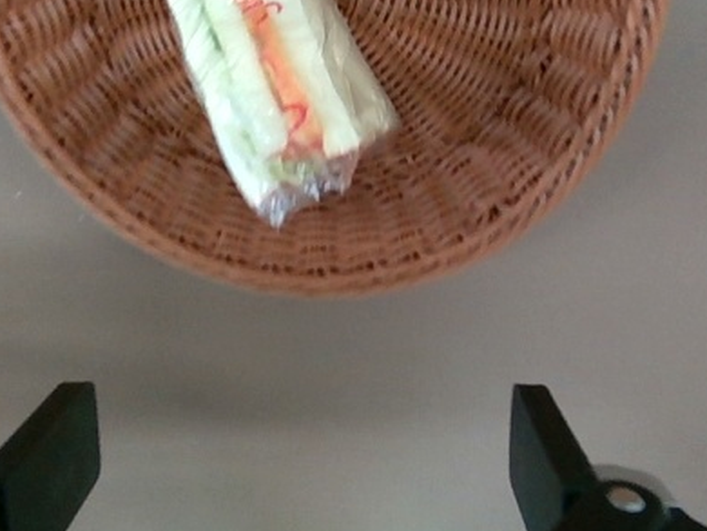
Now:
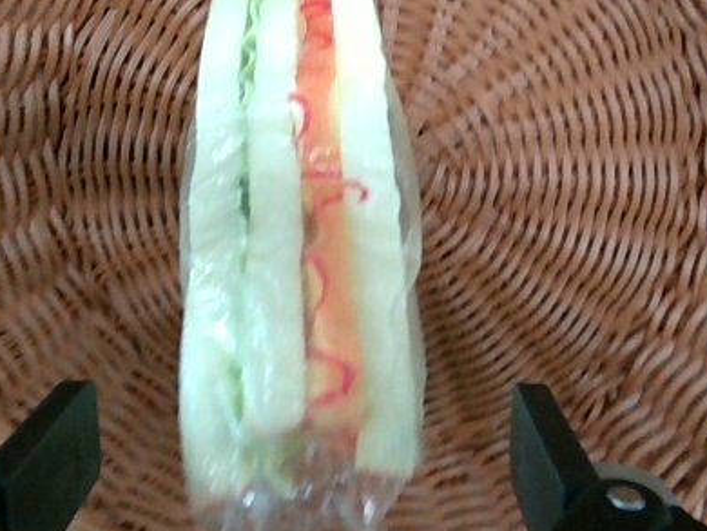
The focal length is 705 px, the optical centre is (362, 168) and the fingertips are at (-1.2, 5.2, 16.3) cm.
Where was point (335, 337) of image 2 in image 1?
[288, 93]
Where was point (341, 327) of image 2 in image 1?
[288, 85]
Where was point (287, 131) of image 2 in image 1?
out of view
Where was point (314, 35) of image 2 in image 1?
out of view
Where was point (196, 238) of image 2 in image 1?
[198, 75]
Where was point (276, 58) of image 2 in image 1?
out of view
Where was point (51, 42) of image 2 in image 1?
out of view
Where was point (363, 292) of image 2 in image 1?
[292, 61]
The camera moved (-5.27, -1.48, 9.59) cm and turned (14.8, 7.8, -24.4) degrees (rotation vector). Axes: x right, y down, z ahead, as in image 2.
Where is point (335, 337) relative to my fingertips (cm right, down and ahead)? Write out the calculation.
In image 1: (288, 93)
Lens distortion: small
Corrected for the turn = (288, 93) rotated by (-14.8, -7.8, 24.4) degrees = (191, 226)
Parallax in x = 191 - 335 = -144 px
Pixels from centre = 191 - 362 = -171 px
Depth = (focal length * move right - pixels from centre * move ahead) / parallax = (705 * (-5.27) - (-171) * 9.59) / (-144) = (-3715.35 - (-1639.89)) / (-144) = -2075.46 / (-144) = 14.4 cm
Right of the camera = (x - centre x) * depth / focal length = (335 - 362) * 14.4 / 705 = -0.6 cm
Down from the camera = (y - centre y) * depth / focal length = (337 - 168) * 14.4 / 705 = 3.5 cm
Offset = (right, down, depth) - fingertips = (-0.6, 3.5, 14.4) - (-1.2, 5.2, 16.3) = (0.6, -1.7, -1.9) cm
Would closing now pinch that exact spot? no
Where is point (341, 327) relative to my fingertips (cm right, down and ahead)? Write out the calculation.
In image 1: (288, 85)
Lens distortion: small
Corrected for the turn = (288, 85) rotated by (-14.8, -7.8, 24.4) degrees = (195, 219)
Parallax in x = 195 - 341 = -146 px
Pixels from centre = 195 - 362 = -167 px
Depth = (focal length * move right - pixels from centre * move ahead) / parallax = (705 * (-5.27) - (-167) * 9.59) / (-146) = (-3715.35 - (-1601.53)) / (-146) = -2113.82 / (-146) = 14.5 cm
Right of the camera = (x - centre x) * depth / focal length = (341 - 362) * 14.5 / 705 = -0.4 cm
Down from the camera = (y - centre y) * depth / focal length = (327 - 168) * 14.5 / 705 = 3.3 cm
Offset = (right, down, depth) - fingertips = (-0.4, 3.3, 14.5) - (-1.2, 5.2, 16.3) = (0.8, -1.9, -1.8) cm
Would closing now pinch that exact spot? no
